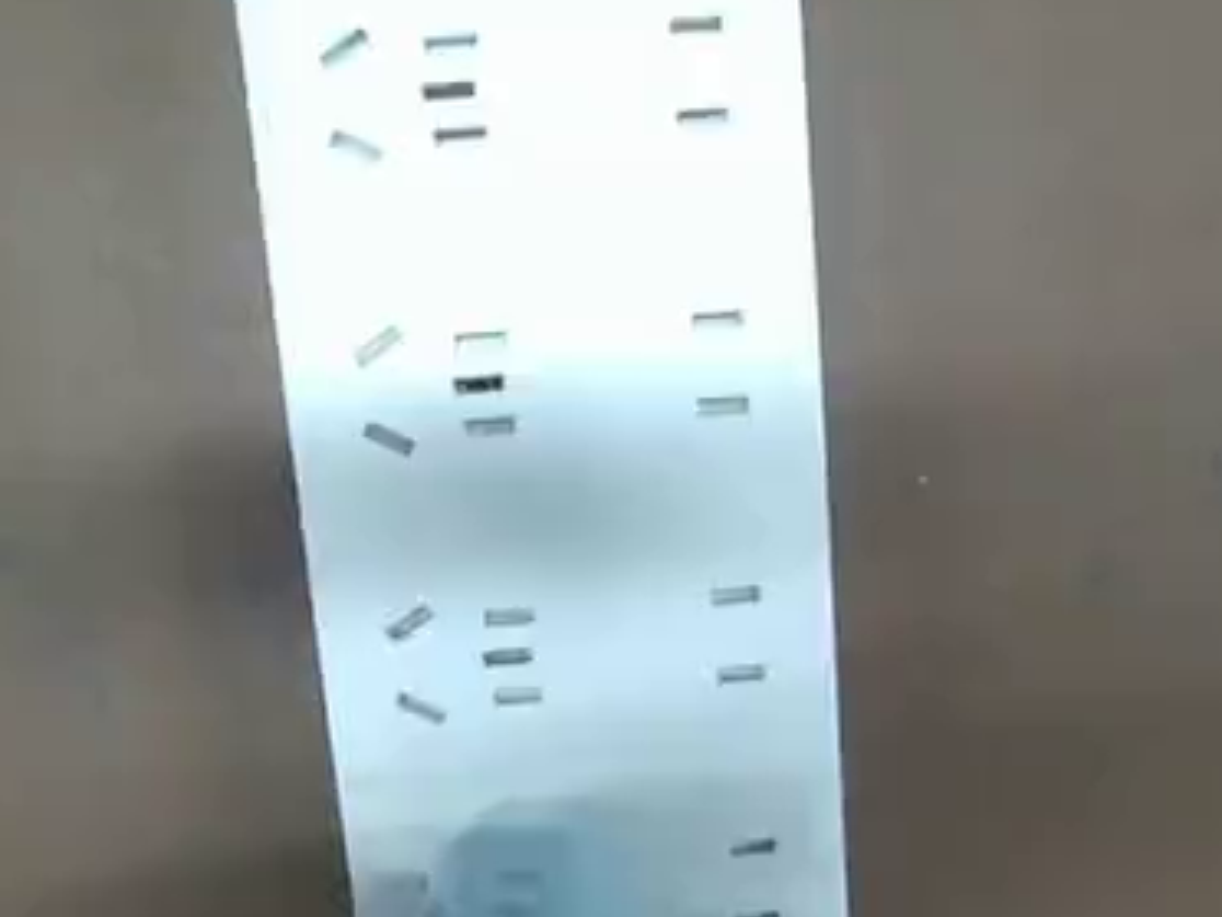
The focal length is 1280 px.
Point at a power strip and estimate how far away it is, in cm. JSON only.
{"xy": [566, 409], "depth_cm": 19.1}
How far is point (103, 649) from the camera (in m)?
0.21
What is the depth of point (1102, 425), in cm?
21.8
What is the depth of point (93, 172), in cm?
19.7
